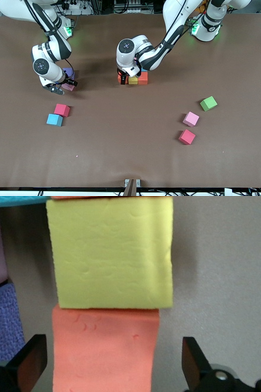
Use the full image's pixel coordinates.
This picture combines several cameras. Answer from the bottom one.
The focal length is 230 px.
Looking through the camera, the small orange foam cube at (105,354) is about 131mm away.
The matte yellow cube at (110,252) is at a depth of 113mm.
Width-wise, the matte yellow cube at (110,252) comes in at 59mm.
